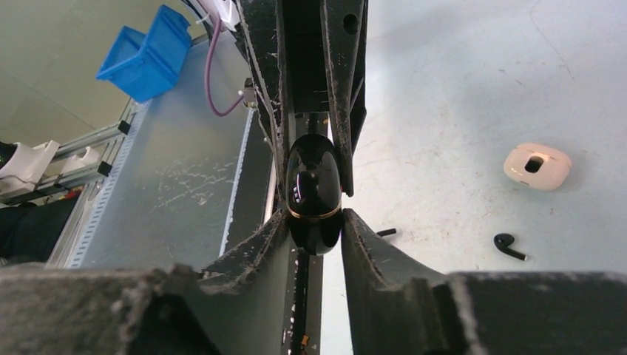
tool tip to the pale beige case seen at (536, 166), distance please 27.4 centimetres
